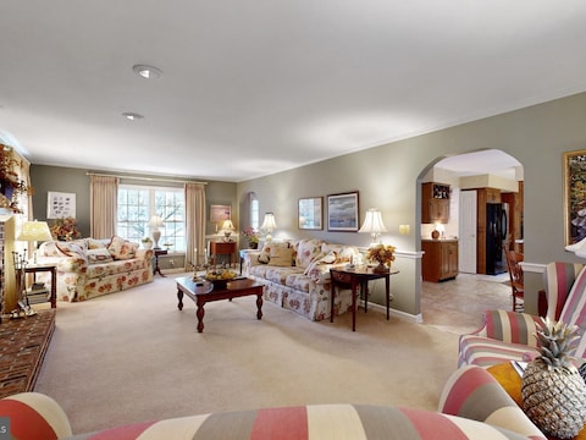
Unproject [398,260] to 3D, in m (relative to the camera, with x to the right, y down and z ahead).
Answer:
(1.46, 0.56, 3.98)

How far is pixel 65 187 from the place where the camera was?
22.5 feet

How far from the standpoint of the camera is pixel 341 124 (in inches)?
139

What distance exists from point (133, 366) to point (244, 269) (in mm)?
3362

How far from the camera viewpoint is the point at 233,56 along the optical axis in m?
2.23

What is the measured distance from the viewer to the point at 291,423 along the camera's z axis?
416 millimetres

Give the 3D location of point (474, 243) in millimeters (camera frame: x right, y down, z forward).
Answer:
(4461, 582, 6907)

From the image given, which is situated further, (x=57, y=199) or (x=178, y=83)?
(x=57, y=199)

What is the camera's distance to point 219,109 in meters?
3.28

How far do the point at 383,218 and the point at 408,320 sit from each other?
141 cm

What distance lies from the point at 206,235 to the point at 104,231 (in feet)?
7.14

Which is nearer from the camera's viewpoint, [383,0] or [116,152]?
[383,0]

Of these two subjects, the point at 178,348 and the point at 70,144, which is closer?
the point at 178,348

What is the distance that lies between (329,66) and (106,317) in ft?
13.8

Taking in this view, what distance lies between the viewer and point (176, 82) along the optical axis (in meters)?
2.69

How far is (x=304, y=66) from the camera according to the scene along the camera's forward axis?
89.9 inches

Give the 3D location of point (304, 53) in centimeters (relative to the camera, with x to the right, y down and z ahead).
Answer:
(10, -115, 211)

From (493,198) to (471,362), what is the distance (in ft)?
22.3

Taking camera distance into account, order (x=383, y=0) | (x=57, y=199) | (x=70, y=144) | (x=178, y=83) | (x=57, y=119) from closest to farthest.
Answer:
1. (x=383, y=0)
2. (x=178, y=83)
3. (x=57, y=119)
4. (x=70, y=144)
5. (x=57, y=199)

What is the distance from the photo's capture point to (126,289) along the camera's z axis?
6.03m

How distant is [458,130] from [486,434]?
3.53m

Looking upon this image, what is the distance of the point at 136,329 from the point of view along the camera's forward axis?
3.85 metres

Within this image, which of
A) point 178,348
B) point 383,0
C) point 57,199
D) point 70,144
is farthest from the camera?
point 57,199
